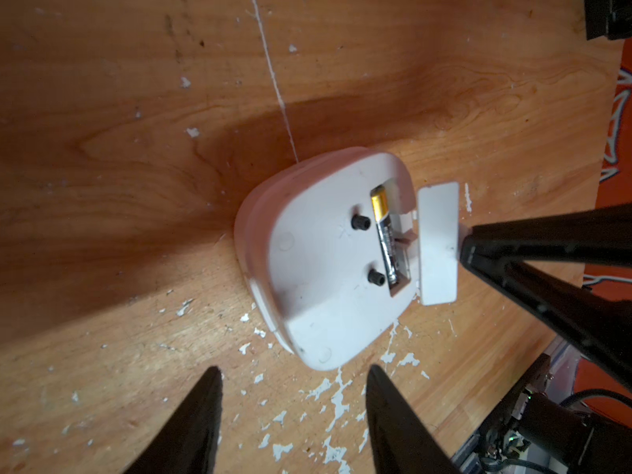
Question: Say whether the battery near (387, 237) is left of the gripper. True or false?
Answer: false

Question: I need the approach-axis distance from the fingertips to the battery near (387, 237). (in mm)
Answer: 54

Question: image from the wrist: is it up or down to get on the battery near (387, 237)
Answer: up

